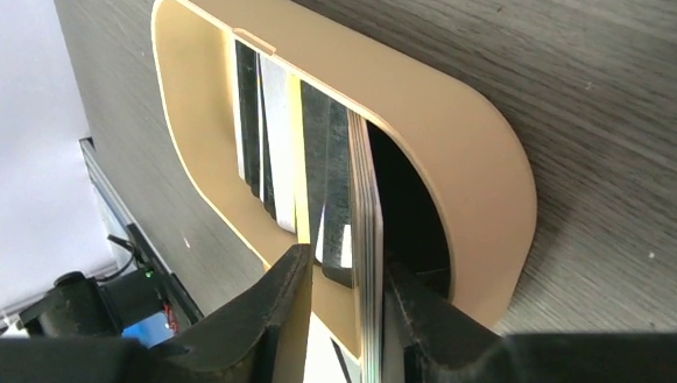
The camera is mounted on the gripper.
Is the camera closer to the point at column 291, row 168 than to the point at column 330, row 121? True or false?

false

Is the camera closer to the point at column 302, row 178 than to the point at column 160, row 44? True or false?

true

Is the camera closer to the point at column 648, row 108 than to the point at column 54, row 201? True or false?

true

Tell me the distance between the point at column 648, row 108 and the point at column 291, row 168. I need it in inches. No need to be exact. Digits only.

5

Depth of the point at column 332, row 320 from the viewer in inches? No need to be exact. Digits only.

8

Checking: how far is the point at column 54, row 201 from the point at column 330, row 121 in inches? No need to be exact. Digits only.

32

